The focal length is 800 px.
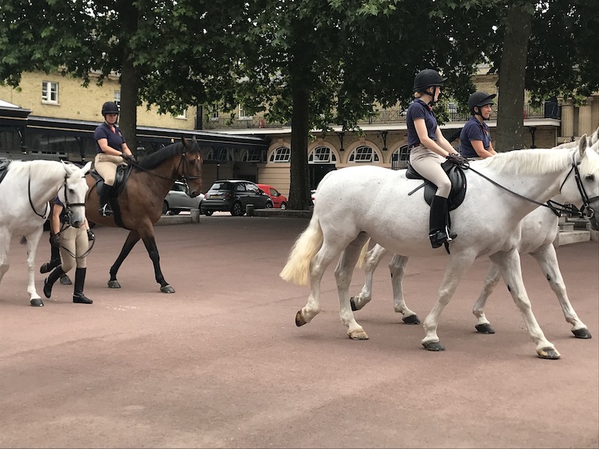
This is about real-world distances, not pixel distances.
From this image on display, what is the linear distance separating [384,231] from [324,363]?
1.75 metres

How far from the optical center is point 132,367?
7.12 m

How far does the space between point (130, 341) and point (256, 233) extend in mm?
16025

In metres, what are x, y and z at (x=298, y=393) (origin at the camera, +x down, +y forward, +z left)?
(1.32, 6.23, 0.01)

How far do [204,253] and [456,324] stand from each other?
9496 millimetres

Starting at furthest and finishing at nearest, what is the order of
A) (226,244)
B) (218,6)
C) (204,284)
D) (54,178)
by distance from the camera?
(218,6)
(226,244)
(204,284)
(54,178)

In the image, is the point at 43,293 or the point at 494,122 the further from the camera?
the point at 494,122

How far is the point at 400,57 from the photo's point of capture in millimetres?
24203

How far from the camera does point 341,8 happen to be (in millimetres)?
20172

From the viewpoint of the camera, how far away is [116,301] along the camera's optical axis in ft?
36.2

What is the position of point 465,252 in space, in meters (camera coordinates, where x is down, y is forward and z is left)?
(0.28, 7.91, -1.65)

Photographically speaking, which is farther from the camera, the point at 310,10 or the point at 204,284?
the point at 310,10

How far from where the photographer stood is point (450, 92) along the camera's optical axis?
3031 centimetres

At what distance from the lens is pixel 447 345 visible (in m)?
8.12

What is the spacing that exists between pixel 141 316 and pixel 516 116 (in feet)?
45.5

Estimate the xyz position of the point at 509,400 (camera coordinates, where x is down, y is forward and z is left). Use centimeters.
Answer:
(133, 602, -158)

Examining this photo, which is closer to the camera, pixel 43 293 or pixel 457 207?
pixel 457 207

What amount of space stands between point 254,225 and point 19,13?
1028cm

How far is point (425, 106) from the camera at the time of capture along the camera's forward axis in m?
8.30

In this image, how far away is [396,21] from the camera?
21109 mm

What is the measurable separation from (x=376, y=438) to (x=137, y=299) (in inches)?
261

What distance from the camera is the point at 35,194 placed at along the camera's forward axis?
1070 centimetres

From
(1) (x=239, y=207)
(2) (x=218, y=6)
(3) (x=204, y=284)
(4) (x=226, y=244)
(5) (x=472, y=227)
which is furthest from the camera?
(1) (x=239, y=207)
